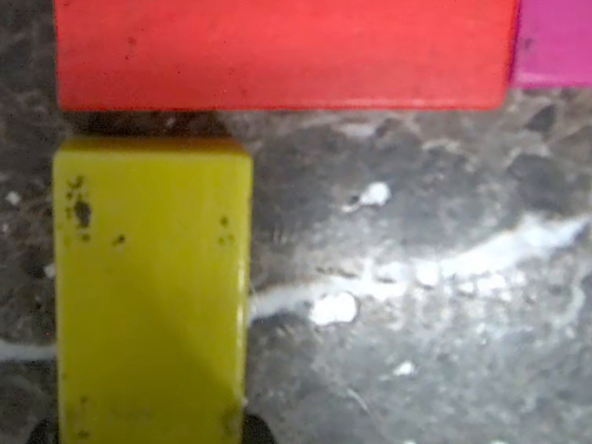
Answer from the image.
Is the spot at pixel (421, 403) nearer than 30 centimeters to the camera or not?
yes

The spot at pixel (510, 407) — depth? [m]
The depth is 0.116 meters.

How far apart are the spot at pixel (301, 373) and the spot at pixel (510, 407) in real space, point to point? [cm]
Roughly 3.8 centimeters.

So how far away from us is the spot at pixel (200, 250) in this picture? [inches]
Somewhere near 3.0 inches.

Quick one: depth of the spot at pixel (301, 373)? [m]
I'd estimate 0.106 meters.

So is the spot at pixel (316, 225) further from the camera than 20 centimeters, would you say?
no

